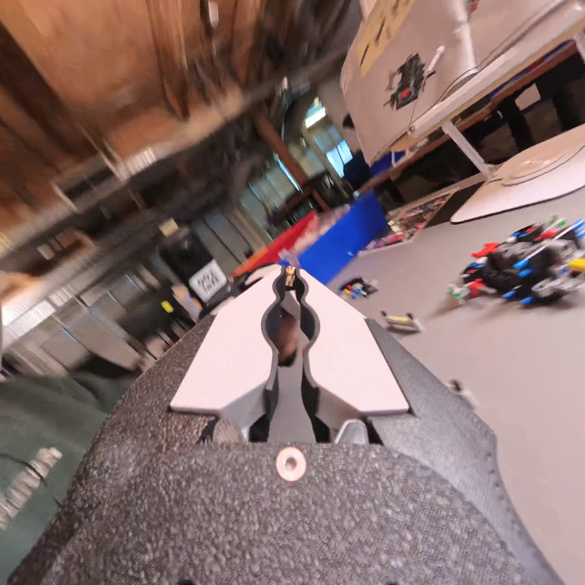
Which is farther from the spot the photo was taken from, the spot at (249,77) or the spot at (359,374)? -> the spot at (249,77)
Tell me the distance between the spot at (202,119) and the spot at (359,374). In metres, please. -> 4.66 m
Check if the spot at (504,308) is closer to camera than the spot at (68,52). -> yes
Of the spot at (202,119) and the spot at (73,455), which is a longer way from the camera? -> the spot at (202,119)
Tell me the distance from the viewpoint to the spot at (91,245). In metres, please. -> 4.33 m
